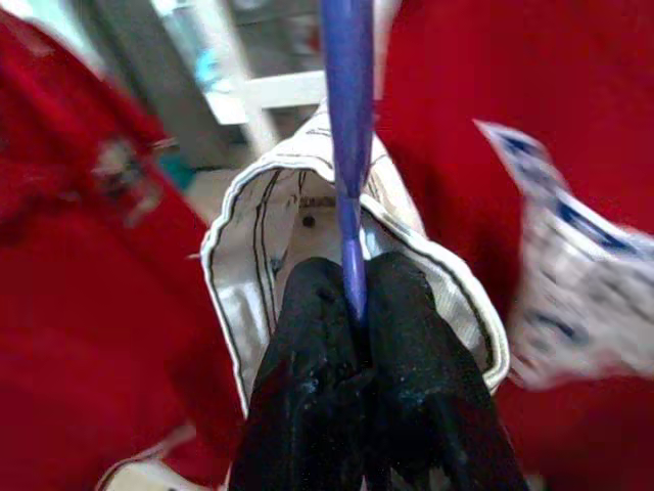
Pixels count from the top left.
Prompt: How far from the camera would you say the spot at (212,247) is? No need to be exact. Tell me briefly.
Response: Roughly 0.13 m from the viewpoint.

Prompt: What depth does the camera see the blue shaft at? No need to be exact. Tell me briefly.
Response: The camera is 0.07 m from the blue shaft.

